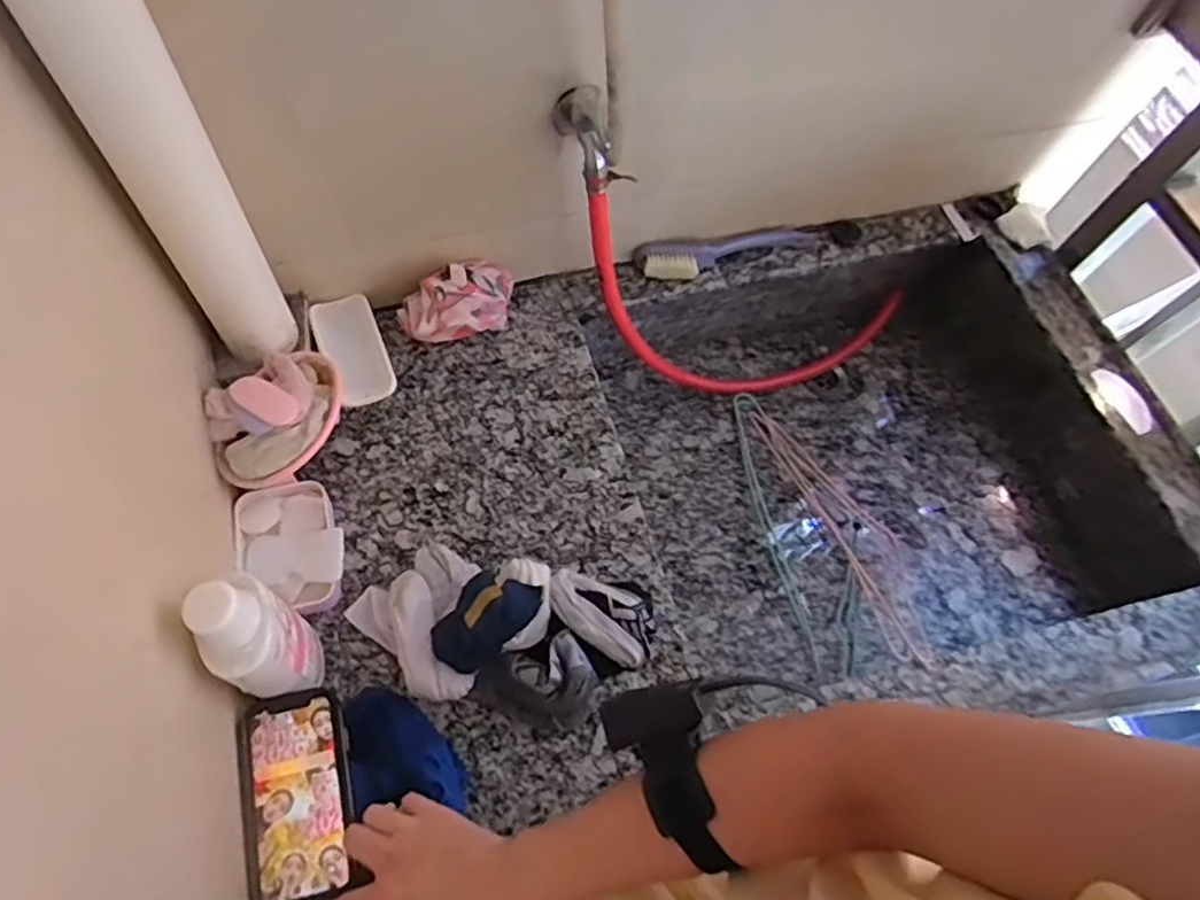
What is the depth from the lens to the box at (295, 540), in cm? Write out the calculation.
Edge pixels: (303, 480), (303, 615)
Real size across the view ≈ 13.2 cm
Size in pixels = 615 - 480 = 135 px
Focal length ≈ 730 px
Distance = focal length · real size / size in pixels = 730 · 13.2 / 135 = 71.4 cm
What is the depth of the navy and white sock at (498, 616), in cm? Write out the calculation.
Edge pixels: (539, 562), (443, 662)
Real size across the view ≈ 12.1 cm
Size in pixels = √((539 - 443)² + (662 - 562)²) = 139 px
Distance = focal length · real size / size in pixels = 730 · 12.1 / 139 = 63.5 cm
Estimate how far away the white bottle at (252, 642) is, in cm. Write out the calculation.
Edge pixels: (194, 586), (314, 688)
Real size across the view ≈ 12.5 cm
Size in pixels = √((314 - 194)² + (688 - 586)²) = 157 px
Distance = focal length · real size / size in pixels = 730 · 12.5 / 157 = 58.1 cm
